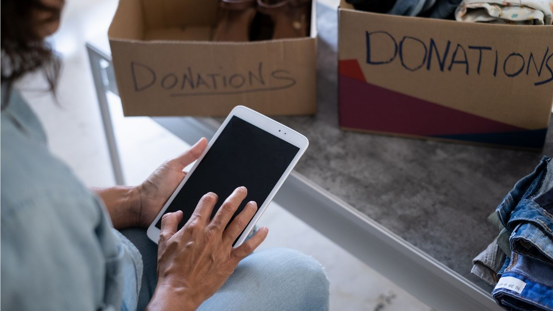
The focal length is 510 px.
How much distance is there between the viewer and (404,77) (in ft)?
2.51

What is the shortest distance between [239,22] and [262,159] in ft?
1.23

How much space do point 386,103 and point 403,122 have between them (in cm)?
5

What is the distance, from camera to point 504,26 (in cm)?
67

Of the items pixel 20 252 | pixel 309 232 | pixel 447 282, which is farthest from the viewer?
pixel 309 232

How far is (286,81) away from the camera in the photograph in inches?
33.0

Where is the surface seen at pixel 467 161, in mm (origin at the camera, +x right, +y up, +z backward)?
(302, -10, -805)

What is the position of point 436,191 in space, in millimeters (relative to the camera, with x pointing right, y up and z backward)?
(241, -55, -769)

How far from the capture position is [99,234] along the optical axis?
16.5 inches

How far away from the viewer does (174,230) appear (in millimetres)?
676

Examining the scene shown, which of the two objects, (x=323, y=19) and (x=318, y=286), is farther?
(x=323, y=19)

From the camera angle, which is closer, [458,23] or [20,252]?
[20,252]

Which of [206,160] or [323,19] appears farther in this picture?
[323,19]

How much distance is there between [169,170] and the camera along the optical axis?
763 mm

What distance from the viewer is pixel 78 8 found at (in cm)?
210

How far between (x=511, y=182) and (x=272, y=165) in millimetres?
363

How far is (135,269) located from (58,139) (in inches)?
48.6

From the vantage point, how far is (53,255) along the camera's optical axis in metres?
0.37

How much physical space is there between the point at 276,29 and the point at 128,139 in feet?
2.90

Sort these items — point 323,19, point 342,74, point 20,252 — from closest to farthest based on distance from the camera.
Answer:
point 20,252 → point 342,74 → point 323,19

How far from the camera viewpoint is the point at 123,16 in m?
0.91

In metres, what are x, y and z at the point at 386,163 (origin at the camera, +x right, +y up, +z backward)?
(0.18, -0.01, -0.82)

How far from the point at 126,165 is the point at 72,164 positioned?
0.17m
